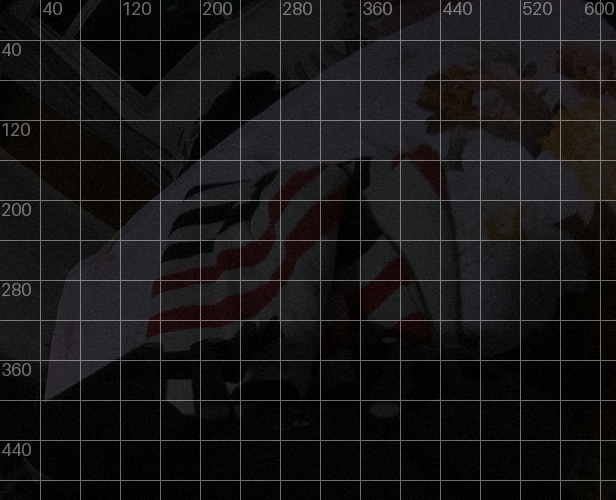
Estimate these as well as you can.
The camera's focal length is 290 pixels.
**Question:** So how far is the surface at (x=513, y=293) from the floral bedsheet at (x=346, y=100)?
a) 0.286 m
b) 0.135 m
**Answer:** a) 0.286 m

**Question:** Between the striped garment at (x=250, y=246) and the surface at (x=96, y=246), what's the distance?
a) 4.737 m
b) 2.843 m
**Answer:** b) 2.843 m

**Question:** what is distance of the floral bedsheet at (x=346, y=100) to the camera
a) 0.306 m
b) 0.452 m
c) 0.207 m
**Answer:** a) 0.306 m

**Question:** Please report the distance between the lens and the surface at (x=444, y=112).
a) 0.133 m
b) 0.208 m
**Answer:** b) 0.208 m

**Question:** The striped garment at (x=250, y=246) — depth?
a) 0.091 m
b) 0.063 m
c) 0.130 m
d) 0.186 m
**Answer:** d) 0.186 m

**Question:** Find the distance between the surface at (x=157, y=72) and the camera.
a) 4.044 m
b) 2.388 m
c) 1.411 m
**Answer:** c) 1.411 m

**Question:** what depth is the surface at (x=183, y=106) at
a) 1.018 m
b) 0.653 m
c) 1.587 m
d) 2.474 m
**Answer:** c) 1.587 m

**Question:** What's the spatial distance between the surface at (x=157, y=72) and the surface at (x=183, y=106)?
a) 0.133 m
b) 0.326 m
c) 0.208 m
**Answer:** b) 0.326 m

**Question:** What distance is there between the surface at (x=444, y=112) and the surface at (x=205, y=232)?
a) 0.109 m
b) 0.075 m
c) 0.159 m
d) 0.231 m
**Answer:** d) 0.231 m

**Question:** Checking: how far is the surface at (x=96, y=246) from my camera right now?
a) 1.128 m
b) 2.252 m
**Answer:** b) 2.252 m

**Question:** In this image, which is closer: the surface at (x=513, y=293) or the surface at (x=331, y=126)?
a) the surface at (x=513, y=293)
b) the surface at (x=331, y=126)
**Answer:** a) the surface at (x=513, y=293)

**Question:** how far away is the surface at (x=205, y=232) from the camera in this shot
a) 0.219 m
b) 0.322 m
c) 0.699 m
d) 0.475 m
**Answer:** a) 0.219 m

